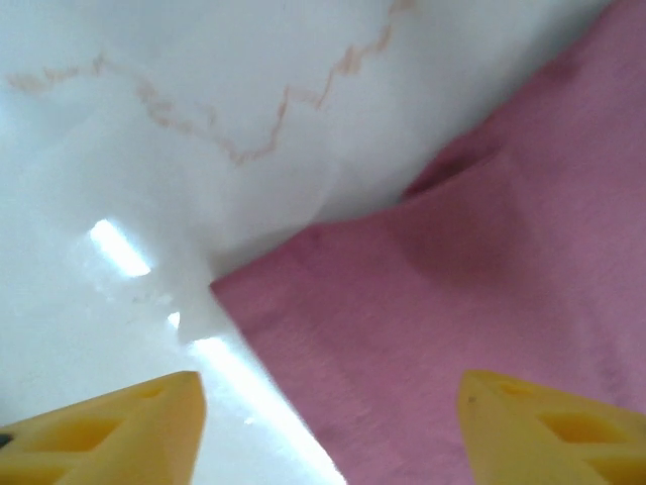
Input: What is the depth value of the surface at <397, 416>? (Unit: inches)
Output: About 6 inches.
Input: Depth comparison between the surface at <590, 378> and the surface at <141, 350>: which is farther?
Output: The surface at <590, 378>.
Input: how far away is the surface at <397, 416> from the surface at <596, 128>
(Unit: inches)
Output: About 5 inches.
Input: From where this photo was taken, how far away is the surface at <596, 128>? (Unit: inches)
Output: About 5 inches.
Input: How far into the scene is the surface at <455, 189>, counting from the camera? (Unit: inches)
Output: About 5 inches.
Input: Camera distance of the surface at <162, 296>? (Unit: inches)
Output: About 5 inches.
